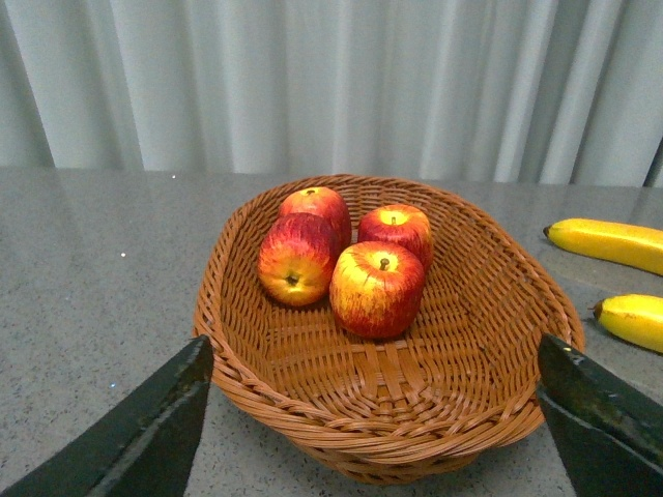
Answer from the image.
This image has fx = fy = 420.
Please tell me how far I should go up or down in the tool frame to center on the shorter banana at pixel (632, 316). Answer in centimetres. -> The gripper should go 13.2 cm down.
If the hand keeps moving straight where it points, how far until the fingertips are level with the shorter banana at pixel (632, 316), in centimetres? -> Roughly 17.4 cm ahead of the tips.
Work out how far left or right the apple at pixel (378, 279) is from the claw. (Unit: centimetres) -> I'd say 2.3 cm to the right.
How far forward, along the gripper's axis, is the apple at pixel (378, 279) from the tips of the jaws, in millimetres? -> 156 mm along the approach axis.
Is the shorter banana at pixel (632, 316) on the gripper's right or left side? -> Pretty sure it's right.
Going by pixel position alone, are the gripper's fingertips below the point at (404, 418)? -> No.
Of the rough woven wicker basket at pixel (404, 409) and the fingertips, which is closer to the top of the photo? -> The fingertips are closer to the top edge than the rough woven wicker basket at pixel (404, 409).
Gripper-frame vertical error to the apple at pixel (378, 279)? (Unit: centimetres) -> The gripper should go 8.4 cm down.
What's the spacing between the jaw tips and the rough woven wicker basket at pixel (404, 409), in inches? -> Roughly 6.8 in.
